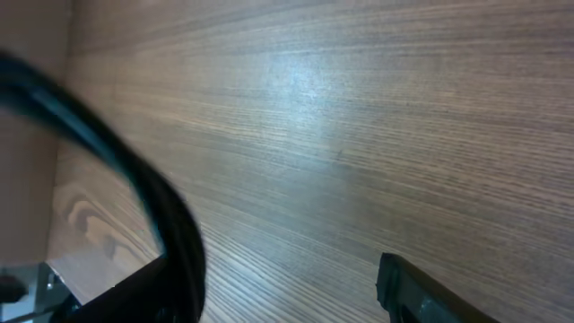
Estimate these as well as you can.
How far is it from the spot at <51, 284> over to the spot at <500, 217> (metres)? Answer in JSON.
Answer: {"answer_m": 2.604}
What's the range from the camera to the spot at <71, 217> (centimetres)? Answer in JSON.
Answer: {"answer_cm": 63.8}
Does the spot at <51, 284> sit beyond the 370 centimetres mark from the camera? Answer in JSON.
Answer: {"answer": false}
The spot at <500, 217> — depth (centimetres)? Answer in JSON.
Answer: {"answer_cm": 20.3}
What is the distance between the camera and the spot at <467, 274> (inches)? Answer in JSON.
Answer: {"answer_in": 8.4}
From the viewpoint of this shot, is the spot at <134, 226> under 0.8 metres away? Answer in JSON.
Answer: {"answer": true}
